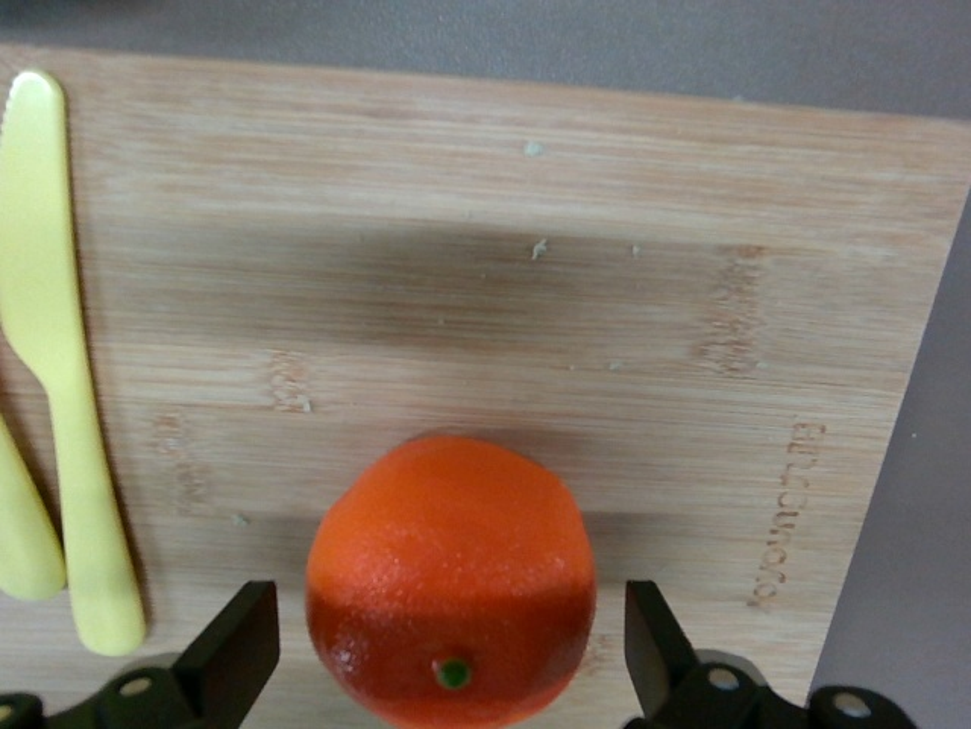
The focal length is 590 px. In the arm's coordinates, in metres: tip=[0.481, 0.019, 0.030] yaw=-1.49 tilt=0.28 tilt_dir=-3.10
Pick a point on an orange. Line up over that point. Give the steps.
Orange: at (451, 577)
Going straight down, the gripper lands at: (453, 593)
Error right in the image ≈ 0.002 m
Error up in the image ≈ 0.029 m
Image right, in the arm's axes = (cos(yaw), sin(yaw)) = (cos(-1.49), sin(-1.49)) = (0.081, -0.997)
Image up, in the arm's axes = (-sin(yaw), cos(yaw)) = (0.997, 0.081)
Move = error right * image right + error up * image up = 0.002 * (0.081, -0.997) + 0.029 * (0.997, 0.081) = (0.029, 0.000) m
Target = tip + move = (0.481, 0.019) + (0.029, 0.000) = (0.510, 0.019) m
Length of the move = sqrt(0.029^2 + 0.000^2) = 0.029 m
Lined up before moving (within 0.02 m)? 0.029 >= 0.02, so no
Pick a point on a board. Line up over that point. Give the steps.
Board: at (607, 304)
Going straight down, the gripper lands at: (453, 593)
Error right in the image ≈ 0.043 m
Error up in the image ≈ 0.076 m
Image right, in the arm's axes = (cos(yaw), sin(yaw)) = (cos(-1.49), sin(-1.49)) = (0.081, -0.997)
Image up, in the arm's axes = (-sin(yaw), cos(yaw)) = (0.997, 0.081)
Move = error right * image right + error up * image up = 0.043 * (0.081, -0.997) + 0.076 * (0.997, 0.081) = (0.079, -0.037) m
Target = tip + move = (0.481, 0.019) + (0.079, -0.037) = (0.560, -0.018) m
Length of the move = sqrt(0.079^2 + (-0.037)^2) = 0.087 m
Lined up before moving (within 0.02 m)? 0.087 >= 0.02, so no
